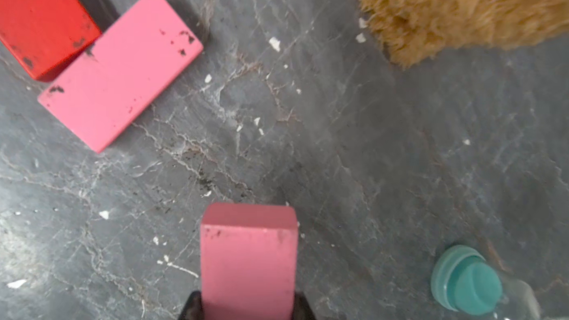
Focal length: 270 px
What length does the light pink foot block @ 137,57 have?
6.0 centimeters.
What is the distance between the camera and the light pink foot block @ 137,57?
11.1 centimeters.
